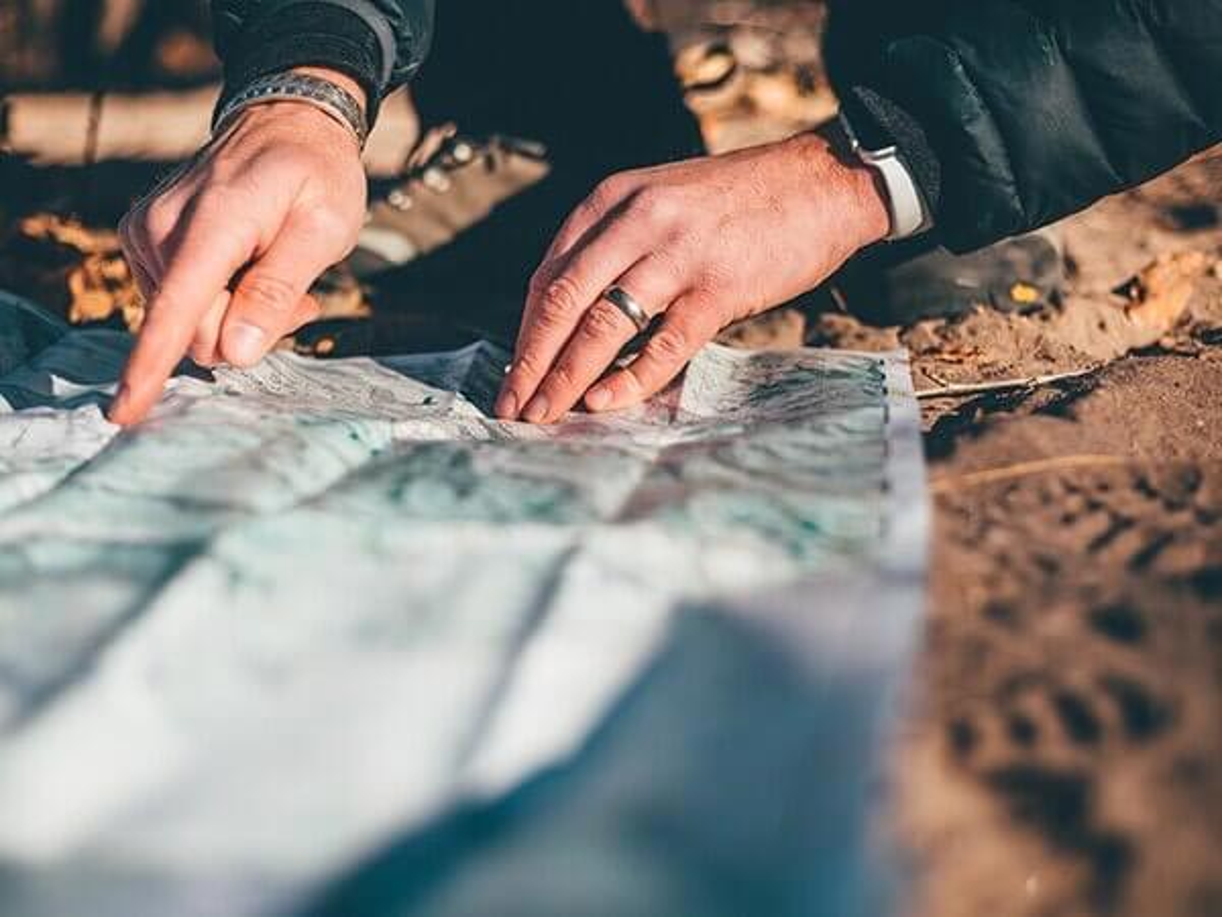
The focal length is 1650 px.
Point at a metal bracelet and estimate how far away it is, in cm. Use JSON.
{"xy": [296, 92], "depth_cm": 76.4}
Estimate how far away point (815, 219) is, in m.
0.759
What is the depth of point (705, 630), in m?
0.549
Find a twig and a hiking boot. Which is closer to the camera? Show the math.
Twig: at (1025, 471), depth ≈ 65.5 cm
Hiking boot: at (442, 196), depth ≈ 103.7 cm
Compare the depths: 65.5 < 103.7
Closer: twig
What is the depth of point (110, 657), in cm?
54.2
